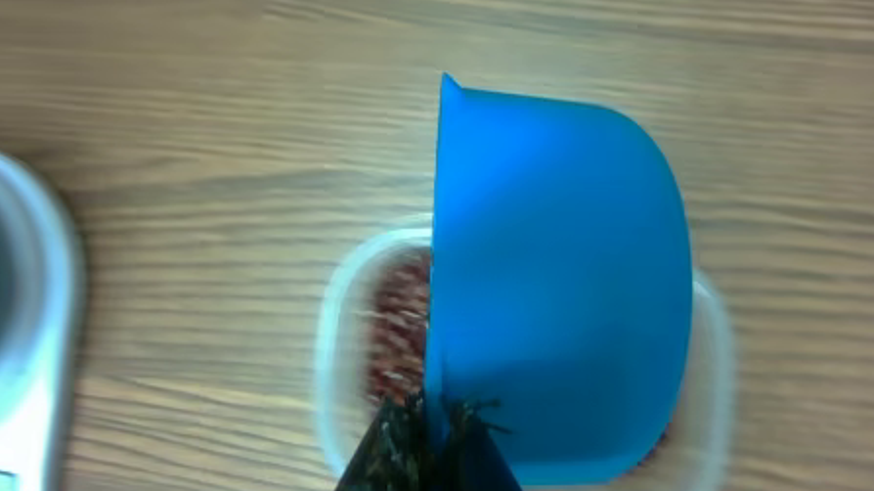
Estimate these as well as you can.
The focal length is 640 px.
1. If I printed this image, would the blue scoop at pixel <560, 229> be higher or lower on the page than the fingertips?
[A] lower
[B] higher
B
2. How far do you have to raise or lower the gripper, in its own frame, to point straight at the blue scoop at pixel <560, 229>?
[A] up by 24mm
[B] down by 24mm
A
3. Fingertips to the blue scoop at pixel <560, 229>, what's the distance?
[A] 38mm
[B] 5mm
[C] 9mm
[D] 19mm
A
